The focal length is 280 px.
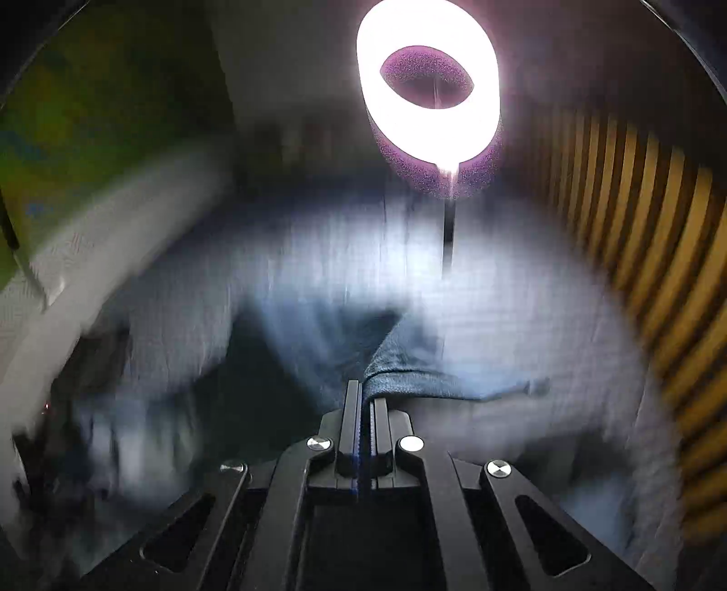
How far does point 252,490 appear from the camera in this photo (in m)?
0.06

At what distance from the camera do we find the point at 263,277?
0.59 metres

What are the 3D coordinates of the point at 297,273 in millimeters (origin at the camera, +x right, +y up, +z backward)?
(-138, 76, -571)

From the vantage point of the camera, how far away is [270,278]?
1.900 ft

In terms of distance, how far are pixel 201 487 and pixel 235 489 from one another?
0.01 m

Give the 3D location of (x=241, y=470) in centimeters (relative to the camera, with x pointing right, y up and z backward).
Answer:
(-3.5, -4.5, -6.4)

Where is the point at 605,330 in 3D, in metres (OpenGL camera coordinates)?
(0.374, -0.031, -0.314)

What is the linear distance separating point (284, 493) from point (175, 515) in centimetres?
3.0

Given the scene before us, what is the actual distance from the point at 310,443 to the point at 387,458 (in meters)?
0.02

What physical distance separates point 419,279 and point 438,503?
1.471 ft

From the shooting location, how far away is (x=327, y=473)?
0.236ft

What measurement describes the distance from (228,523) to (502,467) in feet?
0.24

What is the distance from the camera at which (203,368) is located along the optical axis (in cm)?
42.1

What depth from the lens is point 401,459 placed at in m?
0.08

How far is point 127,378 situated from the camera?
437 millimetres

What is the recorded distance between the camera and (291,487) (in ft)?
0.20

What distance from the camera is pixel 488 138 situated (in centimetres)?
34.5
